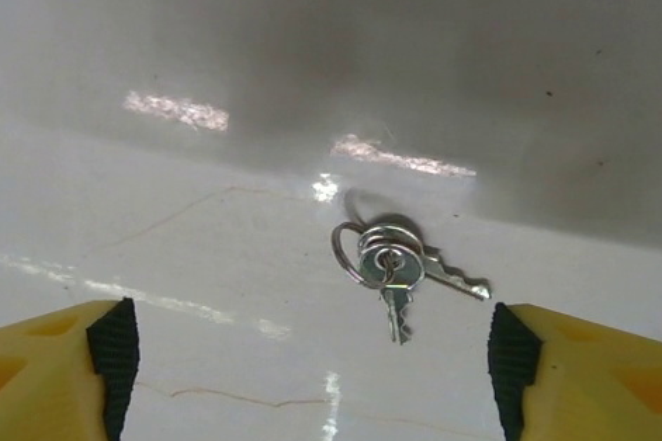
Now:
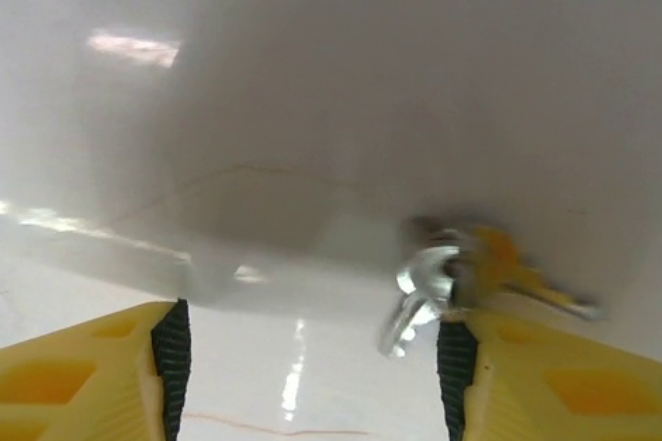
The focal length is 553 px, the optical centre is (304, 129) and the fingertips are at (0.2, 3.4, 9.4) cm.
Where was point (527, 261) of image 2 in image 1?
[429, 253]
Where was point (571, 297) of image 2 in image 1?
[466, 281]
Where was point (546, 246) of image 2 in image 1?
[441, 241]
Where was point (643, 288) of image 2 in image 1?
[513, 273]
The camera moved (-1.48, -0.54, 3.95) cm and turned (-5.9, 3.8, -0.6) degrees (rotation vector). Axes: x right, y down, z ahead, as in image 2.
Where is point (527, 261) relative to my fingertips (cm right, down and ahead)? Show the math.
In image 1: (429, 253)
Lens distortion: small
With the camera's turn undone = (429, 253) rotated by (5.9, -3.8, 0.6) degrees = (388, 194)
Disparity in x = 388 - 527 = -139 px
Pixels from centre = 388 - 304 = 84 px
Depth = (focal length * move right - pixels from centre * move ahead) / disparity = (553 * (-1.48) - 84 * 3.95) / (-139) = (-818.44 - 331.8) / (-139) = -1150.24 / (-139) = 8.3 cm
Right of the camera = (x - centre x) * depth / focal length = (527 - 304) * 8.3 / 553 = 3.3 cm
Down from the camera = (y - centre y) * depth / focal length = (261 - 129) * 8.3 / 553 = 2.0 cm
Offset = (right, down, depth) - fingertips = (3.3, 2.0, 8.3) - (0.2, 3.4, 9.4) = (3.1, -1.4, -1.1) cm
Is that point where the fingertips would close? maybe
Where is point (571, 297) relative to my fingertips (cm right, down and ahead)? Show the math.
In image 1: (466, 281)
Lens distortion: small
With the camera's turn undone = (466, 281) rotated by (5.9, -3.8, 0.6) degrees = (422, 221)
Disparity in x = 422 - 571 = -149 px
Pixels from centre = 422 - 304 = 118 px
Depth = (focal length * move right - pixels from centre * move ahead) / disparity = (553 * (-1.48) - 118 * 3.95) / (-149) = (-818.44 - 466.1) / (-149) = -1284.54 / (-149) = 8.6 cm
Right of the camera = (x - centre x) * depth / focal length = (571 - 304) * 8.6 / 553 = 4.2 cm
Down from the camera = (y - centre y) * depth / focal length = (297 - 129) * 8.6 / 553 = 2.6 cm
Offset = (right, down, depth) - fingertips = (4.2, 2.6, 8.6) - (0.2, 3.4, 9.4) = (4.0, -0.8, -0.8) cm
Is that point where the fingertips would close? maybe
